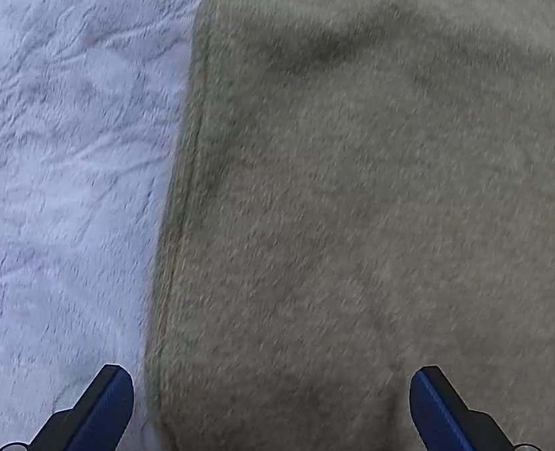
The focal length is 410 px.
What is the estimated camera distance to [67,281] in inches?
5.59

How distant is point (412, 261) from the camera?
0.486 ft

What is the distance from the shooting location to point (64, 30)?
0.523 feet

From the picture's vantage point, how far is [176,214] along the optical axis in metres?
0.138

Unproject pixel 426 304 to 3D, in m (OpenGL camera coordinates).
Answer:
(0.056, -0.029, -0.145)

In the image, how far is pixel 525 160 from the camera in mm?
164

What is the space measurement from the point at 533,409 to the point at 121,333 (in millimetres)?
176

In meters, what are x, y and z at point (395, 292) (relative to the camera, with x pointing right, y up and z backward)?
(0.043, -0.024, -0.144)

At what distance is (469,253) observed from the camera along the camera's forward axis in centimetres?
15.2

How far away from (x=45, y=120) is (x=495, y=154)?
195mm

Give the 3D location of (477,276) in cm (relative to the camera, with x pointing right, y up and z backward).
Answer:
(8.0, -1.9, -15.0)

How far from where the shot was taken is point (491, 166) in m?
0.161

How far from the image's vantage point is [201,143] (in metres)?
0.143

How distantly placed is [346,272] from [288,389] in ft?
0.149

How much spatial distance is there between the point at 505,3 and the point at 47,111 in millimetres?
238

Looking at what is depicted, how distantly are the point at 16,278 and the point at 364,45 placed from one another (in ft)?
0.559

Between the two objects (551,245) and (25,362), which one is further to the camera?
(551,245)

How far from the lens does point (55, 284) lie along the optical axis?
14.2 centimetres

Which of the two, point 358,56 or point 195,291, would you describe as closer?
point 195,291

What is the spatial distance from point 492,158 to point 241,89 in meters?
0.109

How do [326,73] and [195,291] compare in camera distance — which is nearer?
[195,291]
